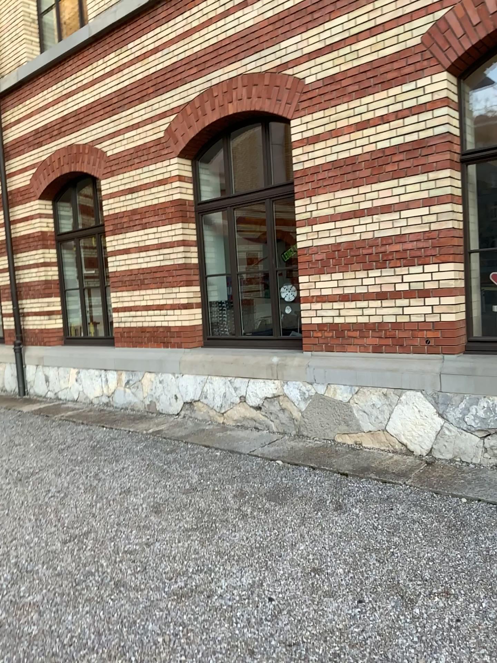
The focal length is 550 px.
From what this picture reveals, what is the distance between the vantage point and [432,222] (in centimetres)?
470

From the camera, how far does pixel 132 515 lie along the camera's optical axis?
4051mm

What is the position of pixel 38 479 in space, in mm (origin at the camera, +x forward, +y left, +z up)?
(4973, 1885, -1399)

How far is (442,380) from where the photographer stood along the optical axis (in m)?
4.66

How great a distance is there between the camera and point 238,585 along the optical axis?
9.75 ft

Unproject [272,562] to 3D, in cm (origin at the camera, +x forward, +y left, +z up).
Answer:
(319, -14, -138)

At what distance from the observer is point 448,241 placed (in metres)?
4.62

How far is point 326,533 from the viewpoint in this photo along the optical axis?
11.5ft

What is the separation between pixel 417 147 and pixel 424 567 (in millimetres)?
3373

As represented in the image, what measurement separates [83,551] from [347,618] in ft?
5.87

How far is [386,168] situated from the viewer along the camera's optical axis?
4.93 m

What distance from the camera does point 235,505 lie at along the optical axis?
410 cm

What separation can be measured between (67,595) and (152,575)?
1.54ft

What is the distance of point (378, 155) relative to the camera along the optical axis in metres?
4.99

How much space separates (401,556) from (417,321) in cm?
223

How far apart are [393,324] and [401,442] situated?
1.06m

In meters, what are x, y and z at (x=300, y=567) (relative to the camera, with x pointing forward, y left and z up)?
(3.11, -0.30, -1.37)
